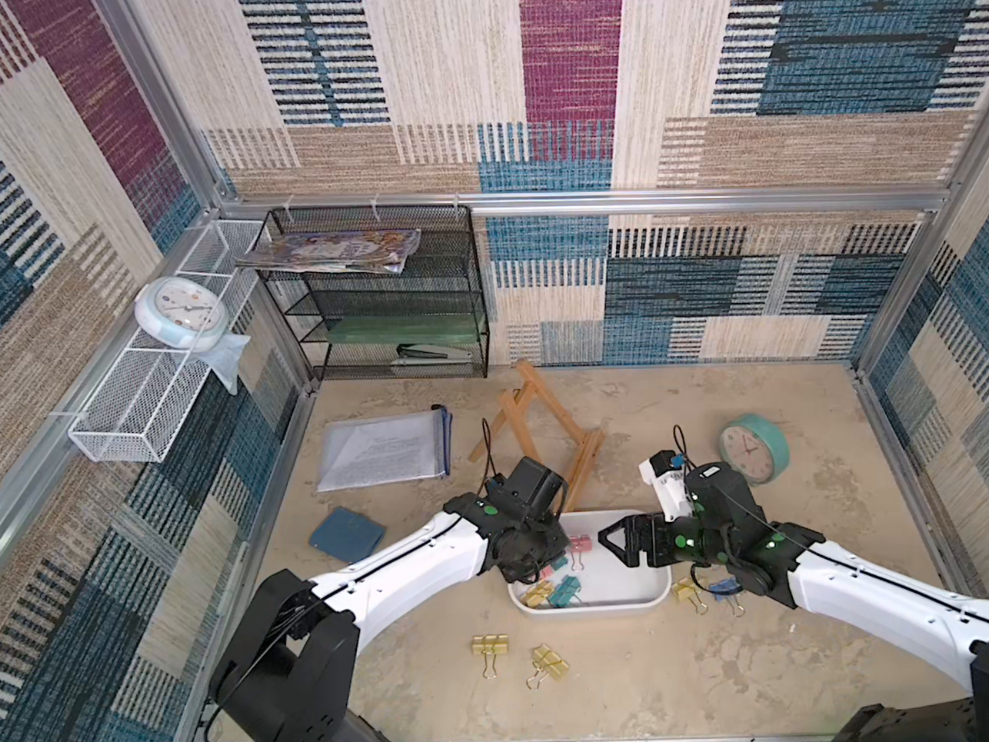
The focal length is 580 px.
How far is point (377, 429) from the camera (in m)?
1.135
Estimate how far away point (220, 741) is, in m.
0.798
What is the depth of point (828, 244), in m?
1.053
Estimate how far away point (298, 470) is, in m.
1.080
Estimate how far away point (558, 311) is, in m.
1.153
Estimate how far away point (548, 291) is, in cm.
112.0
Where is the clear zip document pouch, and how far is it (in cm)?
(415, 445), 108.9 cm
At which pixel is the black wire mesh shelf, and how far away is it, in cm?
(428, 317), 115.0 cm
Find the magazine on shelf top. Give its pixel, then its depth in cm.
(323, 251), 89.1 cm
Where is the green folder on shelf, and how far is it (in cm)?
(436, 330), 102.4 cm
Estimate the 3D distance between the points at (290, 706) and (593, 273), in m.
0.863
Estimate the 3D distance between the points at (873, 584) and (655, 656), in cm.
40.7
